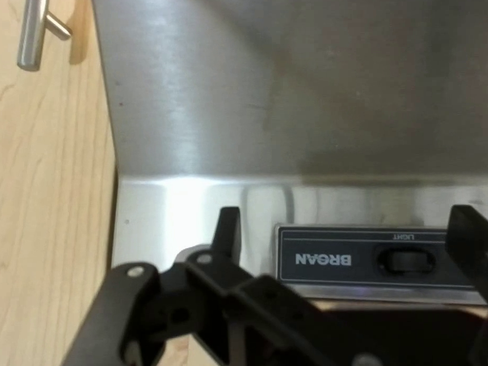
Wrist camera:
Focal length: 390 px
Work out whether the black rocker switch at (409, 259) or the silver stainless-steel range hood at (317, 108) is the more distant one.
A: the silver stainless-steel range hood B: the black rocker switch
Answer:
B: the black rocker switch
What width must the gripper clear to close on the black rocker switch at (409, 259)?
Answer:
0.013 meters
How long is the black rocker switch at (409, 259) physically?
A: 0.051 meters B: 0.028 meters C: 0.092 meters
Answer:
B: 0.028 meters
